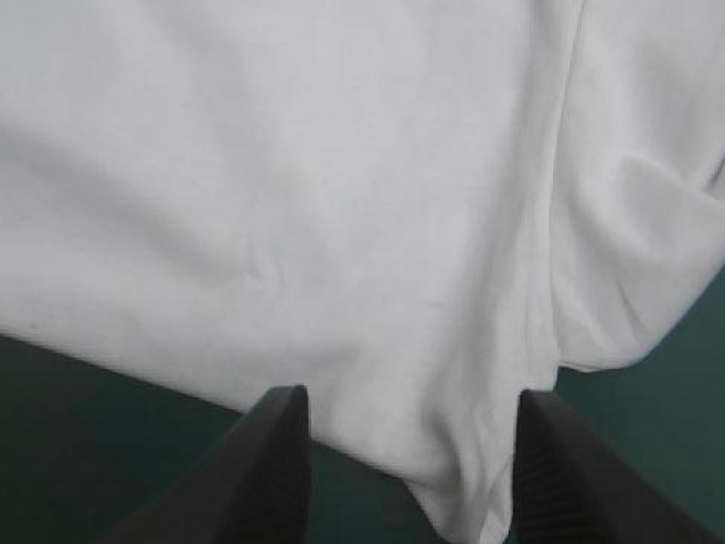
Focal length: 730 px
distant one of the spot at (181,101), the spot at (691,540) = the spot at (181,101)
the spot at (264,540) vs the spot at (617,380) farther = the spot at (617,380)
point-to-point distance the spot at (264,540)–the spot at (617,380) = 17.8 cm
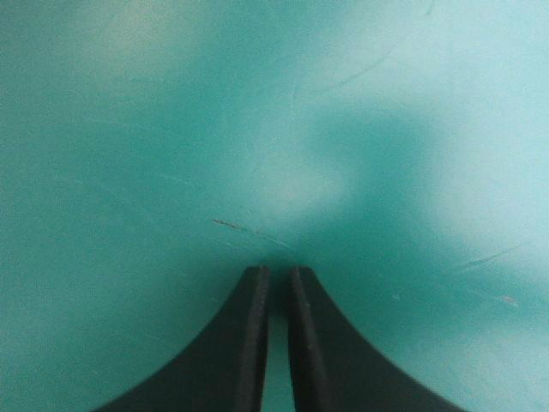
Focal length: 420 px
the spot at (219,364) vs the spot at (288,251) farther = the spot at (288,251)
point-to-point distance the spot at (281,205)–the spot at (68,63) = 7.1 cm
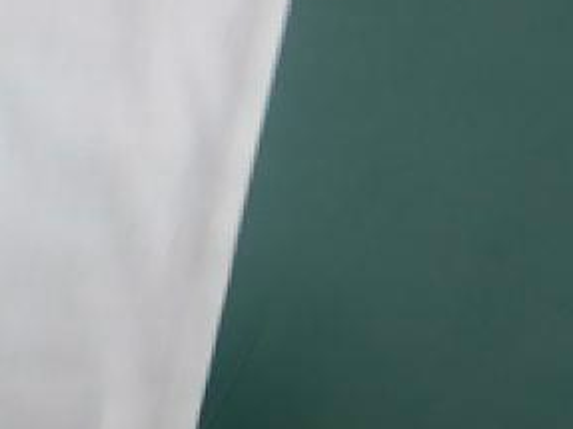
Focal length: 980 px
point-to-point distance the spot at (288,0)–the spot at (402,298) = 7.4 cm
